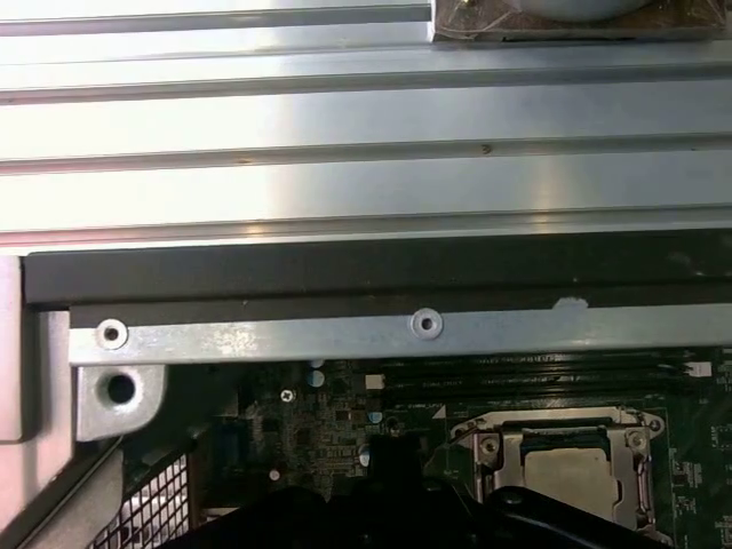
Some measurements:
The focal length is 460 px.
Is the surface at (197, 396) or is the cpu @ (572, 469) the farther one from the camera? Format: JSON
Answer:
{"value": "cpu @ (572, 469)"}
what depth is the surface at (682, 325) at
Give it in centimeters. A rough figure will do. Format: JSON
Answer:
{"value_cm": 7}
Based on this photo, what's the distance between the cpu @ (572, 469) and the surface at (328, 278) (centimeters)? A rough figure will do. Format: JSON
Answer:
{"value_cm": 19}
